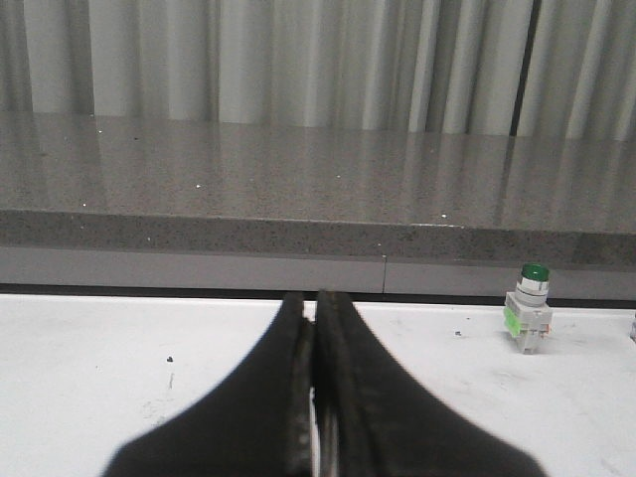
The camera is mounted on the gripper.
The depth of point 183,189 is 60 centimeters.
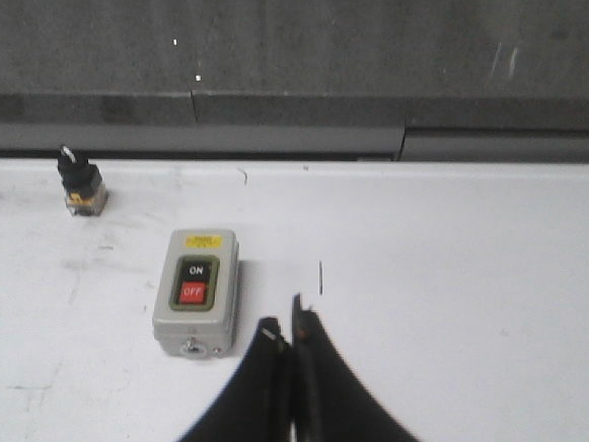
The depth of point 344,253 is 47 centimeters.
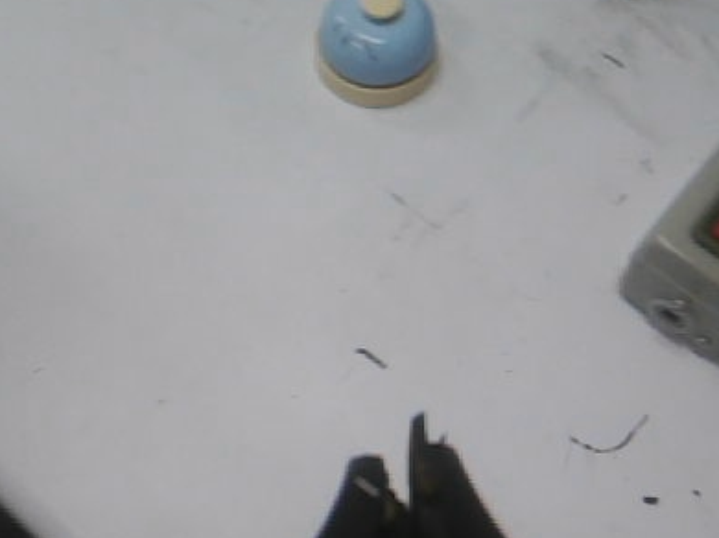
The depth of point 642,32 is 48 centimeters.
